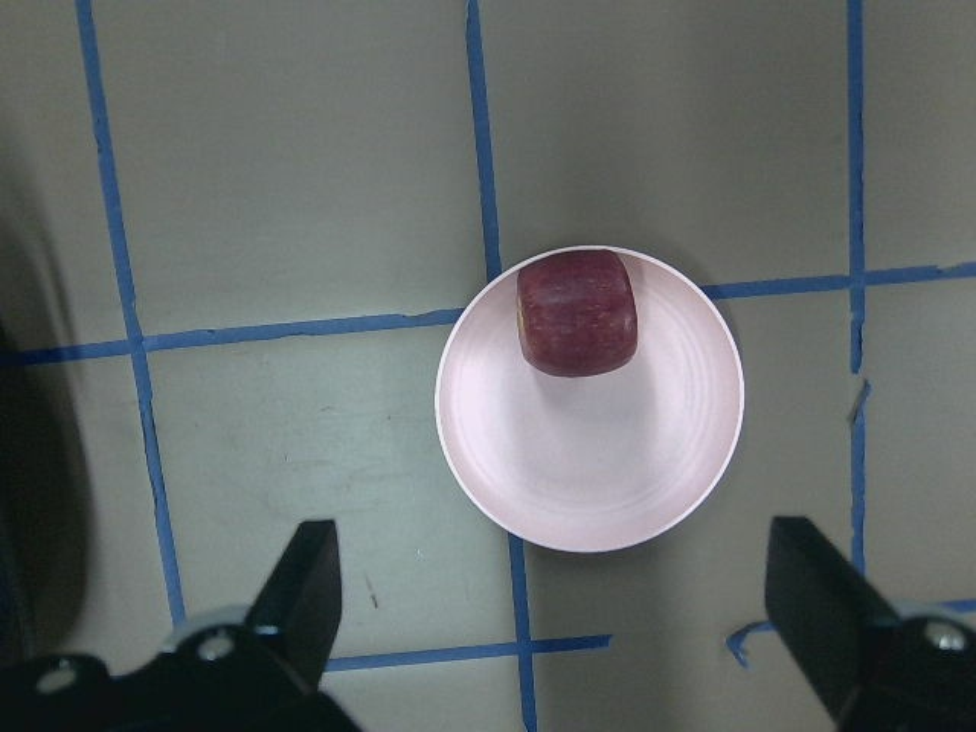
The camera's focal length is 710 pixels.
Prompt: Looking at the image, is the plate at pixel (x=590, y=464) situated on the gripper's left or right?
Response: right

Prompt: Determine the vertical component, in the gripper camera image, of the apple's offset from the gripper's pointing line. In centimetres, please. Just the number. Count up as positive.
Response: +1.8

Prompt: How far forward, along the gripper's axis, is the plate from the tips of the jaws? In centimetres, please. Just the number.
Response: 31.5

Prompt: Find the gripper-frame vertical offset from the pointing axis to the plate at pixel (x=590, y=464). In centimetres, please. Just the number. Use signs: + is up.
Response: -9.6

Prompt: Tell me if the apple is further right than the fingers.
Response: yes

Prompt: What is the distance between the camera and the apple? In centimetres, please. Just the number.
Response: 39.3

